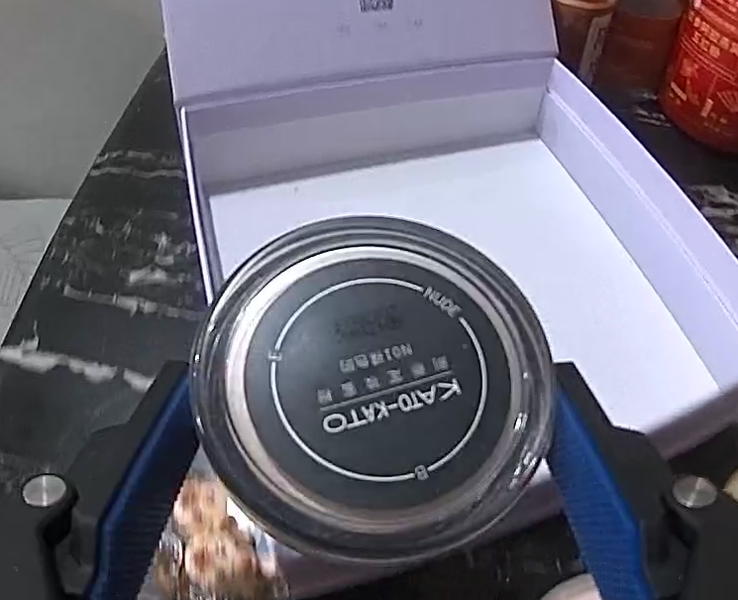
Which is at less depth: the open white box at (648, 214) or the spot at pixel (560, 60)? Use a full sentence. Between the open white box at (648, 214) and the spot at pixel (560, 60), the one that comes first in depth is the open white box at (648, 214).
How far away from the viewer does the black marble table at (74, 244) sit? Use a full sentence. The camera depth at the black marble table at (74, 244) is 30.0 cm.
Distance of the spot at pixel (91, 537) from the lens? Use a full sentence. The photo places the spot at pixel (91, 537) at a depth of 7.3 cm.
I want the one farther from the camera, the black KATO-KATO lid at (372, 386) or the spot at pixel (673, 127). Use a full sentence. Comparing how far the black KATO-KATO lid at (372, 386) and the spot at pixel (673, 127) are from the camera, the farther is the spot at pixel (673, 127).
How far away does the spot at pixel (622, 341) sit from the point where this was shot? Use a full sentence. The z-distance from the camera to the spot at pixel (622, 341) is 27.8 cm.
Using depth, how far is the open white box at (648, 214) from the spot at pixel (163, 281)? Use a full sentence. The spot at pixel (163, 281) lies at a distance from the open white box at (648, 214) of about 24.6 cm.
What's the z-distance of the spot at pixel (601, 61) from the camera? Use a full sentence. The spot at pixel (601, 61) sits 37.9 cm from the camera.
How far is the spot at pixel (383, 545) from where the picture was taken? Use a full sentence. The camera sees the spot at pixel (383, 545) at a depth of 9.4 cm.
